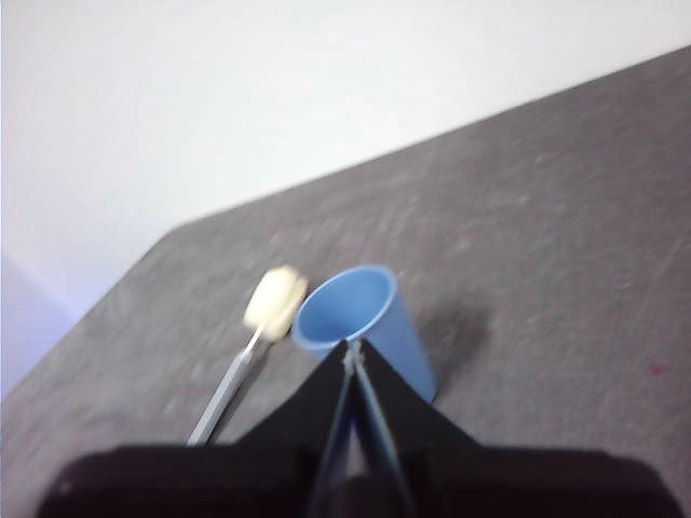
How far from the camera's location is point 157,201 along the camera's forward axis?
111.3 cm

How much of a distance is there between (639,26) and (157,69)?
77.3 centimetres

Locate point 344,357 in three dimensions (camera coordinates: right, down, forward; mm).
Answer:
(-2, 23, 113)

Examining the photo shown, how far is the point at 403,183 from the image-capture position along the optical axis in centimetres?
71.9

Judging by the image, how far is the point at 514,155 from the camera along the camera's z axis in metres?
0.623

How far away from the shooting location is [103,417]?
60.7 cm

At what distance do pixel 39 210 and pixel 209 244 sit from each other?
2.131ft

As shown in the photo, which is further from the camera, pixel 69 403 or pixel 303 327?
pixel 69 403

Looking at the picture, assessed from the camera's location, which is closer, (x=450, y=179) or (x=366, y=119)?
(x=450, y=179)

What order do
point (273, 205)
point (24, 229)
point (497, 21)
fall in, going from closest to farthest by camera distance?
point (497, 21) < point (273, 205) < point (24, 229)

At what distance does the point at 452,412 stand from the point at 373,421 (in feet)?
0.969

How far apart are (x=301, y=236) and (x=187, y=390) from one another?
0.934 feet

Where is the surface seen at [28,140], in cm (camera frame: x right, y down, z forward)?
(-74.2, -26.6, 111.3)

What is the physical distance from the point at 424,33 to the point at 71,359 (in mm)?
753

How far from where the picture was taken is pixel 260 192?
1.005m

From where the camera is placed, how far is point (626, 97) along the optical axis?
596mm

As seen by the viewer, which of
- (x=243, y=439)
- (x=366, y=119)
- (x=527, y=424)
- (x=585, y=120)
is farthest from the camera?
(x=366, y=119)

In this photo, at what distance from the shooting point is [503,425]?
336mm

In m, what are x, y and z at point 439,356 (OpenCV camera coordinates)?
(0.073, 0.085, 0.415)

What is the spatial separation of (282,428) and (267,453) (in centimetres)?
3.0

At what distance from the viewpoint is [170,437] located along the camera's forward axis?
1.671ft

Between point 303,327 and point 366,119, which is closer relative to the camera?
point 303,327

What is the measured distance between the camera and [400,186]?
71.9cm
